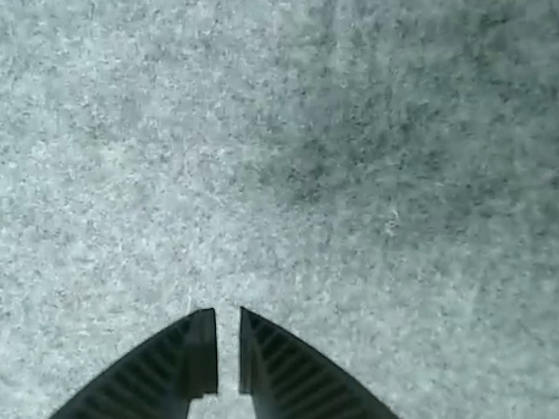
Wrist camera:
(1) How far is it from the bare grey table at (410, 120) over to pixel (256, 112)?
A: 8 millimeters
B: 40 millimeters
C: 23 millimeters
D: 14 millimeters
Solution: B: 40 millimeters
(2) Estimate how far from the lens the bare grey table at (410, 120) is.
A: 96 millimeters
B: 146 millimeters
C: 62 millimeters
D: 224 millimeters
Solution: B: 146 millimeters
(3) What's the z-distance of pixel (435, 292) from the camera?
A: 327 millimeters
B: 74 millimeters
C: 155 millimeters
Solution: C: 155 millimeters
(4) camera to pixel (483, 299) distance pls
A: 155 millimeters
B: 222 millimeters
Solution: A: 155 millimeters
(5) Let me know the depth of pixel (420, 39).
A: 70 millimeters
B: 142 millimeters
Solution: B: 142 millimeters
(6) What's the length of the vector from pixel (483, 299) to pixel (73, 32)?
A: 63 millimeters
B: 30 millimeters
C: 133 millimeters
D: 278 millimeters
Solution: C: 133 millimeters
